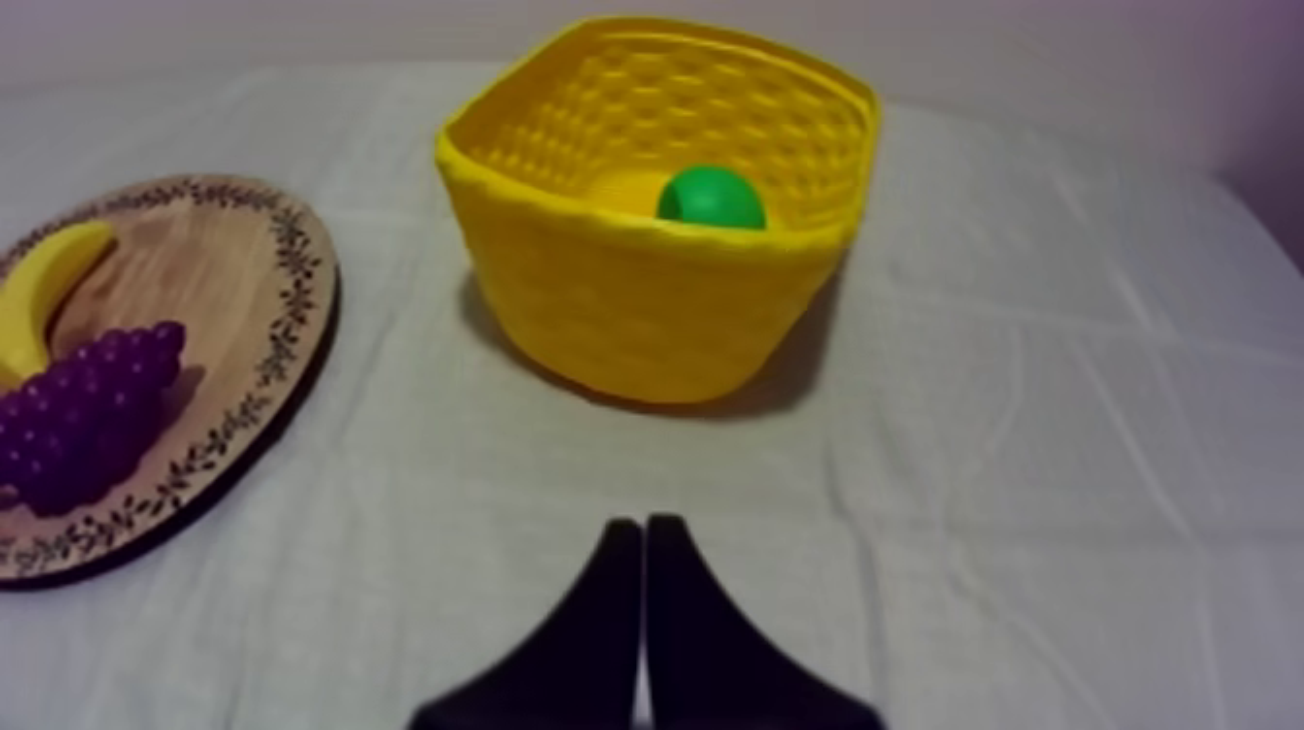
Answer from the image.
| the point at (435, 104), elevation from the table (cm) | 0.0 |
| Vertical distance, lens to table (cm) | 26.4 |
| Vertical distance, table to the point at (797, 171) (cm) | 3.9 |
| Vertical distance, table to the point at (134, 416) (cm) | 3.0 |
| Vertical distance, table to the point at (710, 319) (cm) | 6.6 |
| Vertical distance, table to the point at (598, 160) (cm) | 2.1 |
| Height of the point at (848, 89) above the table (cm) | 9.8 |
